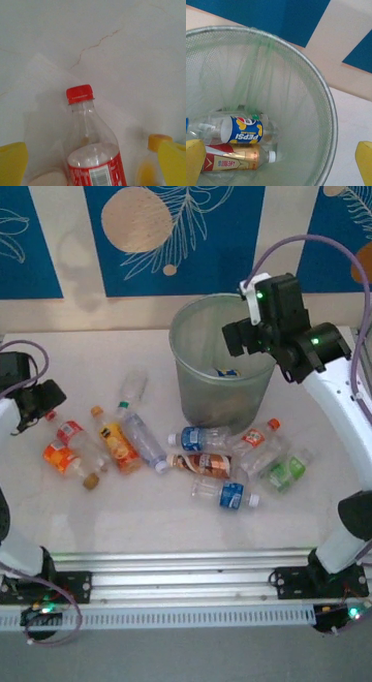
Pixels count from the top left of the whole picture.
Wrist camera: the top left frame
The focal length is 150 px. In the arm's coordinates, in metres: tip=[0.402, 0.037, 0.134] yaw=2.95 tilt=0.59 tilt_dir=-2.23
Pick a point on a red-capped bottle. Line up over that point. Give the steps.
Red-capped bottle: at (91, 155)
Spot straight below the gripper: (67, 125)
Offset right in the picture ≈ 0.018 m
Offset up in the picture ≈ -0.025 m
Picture right, in the arm's axes = (cos(yaw), sin(yaw)) = (cos(2.95), sin(2.95)) = (-0.982, 0.190)
Picture up, in the arm's axes = (-sin(yaw), cos(yaw)) = (-0.190, -0.982)
Move = offset right * picture right + offset up * picture up = 0.018 * (-0.982, 0.190) + (-0.025) * (-0.190, -0.982) = (-0.013, 0.028) m
New position = tip + move = (0.402, 0.037) + (-0.013, 0.028) = (0.389, 0.065) m
Length of the move = sqrt((-0.013)^2 + 0.028^2) = 0.031 m
Lined up already (within 0.02 m)? 0.031 >= 0.02, so no
